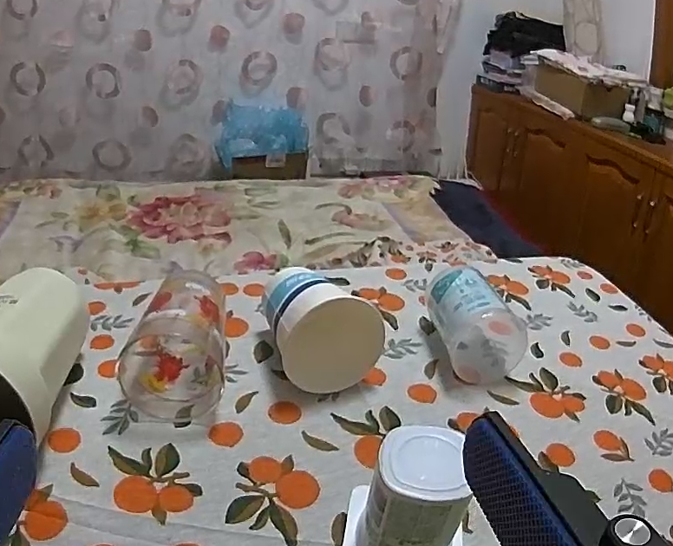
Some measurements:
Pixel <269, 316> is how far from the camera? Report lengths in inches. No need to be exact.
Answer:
15 in
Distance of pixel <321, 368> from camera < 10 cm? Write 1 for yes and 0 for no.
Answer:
0
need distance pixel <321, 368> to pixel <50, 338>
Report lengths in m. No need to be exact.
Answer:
0.17 m
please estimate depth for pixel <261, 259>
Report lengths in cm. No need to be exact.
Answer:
112 cm
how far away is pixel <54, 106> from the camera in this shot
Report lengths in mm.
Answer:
1883 mm
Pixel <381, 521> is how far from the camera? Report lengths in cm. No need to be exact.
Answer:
23 cm
